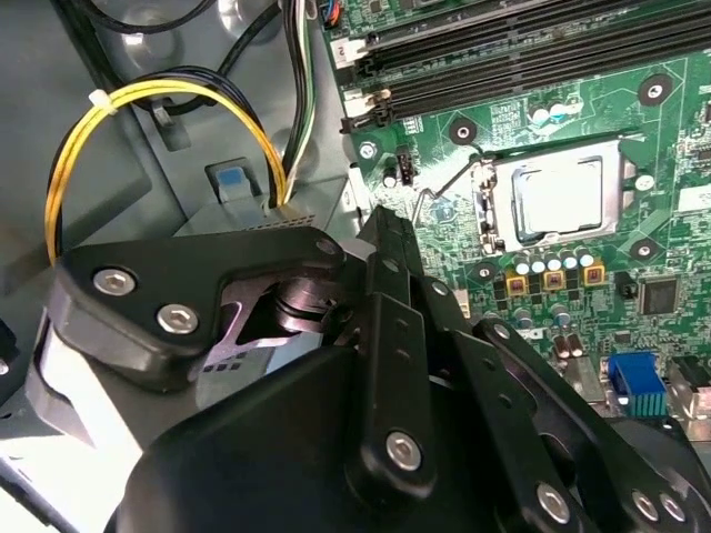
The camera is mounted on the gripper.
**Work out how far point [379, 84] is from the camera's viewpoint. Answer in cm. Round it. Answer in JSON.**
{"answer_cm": 18}

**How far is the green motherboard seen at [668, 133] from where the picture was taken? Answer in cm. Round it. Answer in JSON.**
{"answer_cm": 18}

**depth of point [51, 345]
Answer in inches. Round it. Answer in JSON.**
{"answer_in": 3}

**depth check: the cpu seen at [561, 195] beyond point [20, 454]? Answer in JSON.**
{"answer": true}

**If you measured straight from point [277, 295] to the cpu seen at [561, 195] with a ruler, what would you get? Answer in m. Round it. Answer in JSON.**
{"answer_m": 0.15}

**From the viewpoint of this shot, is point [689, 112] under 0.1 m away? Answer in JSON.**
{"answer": false}

